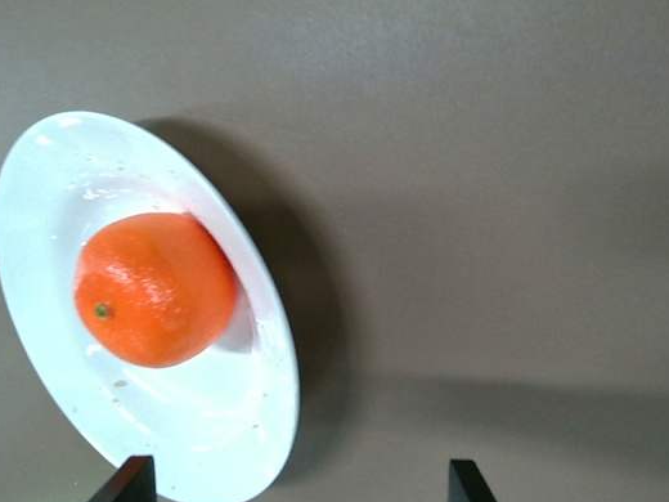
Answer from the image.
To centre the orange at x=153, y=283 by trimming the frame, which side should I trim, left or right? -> right
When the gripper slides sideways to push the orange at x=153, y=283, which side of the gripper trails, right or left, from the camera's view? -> right
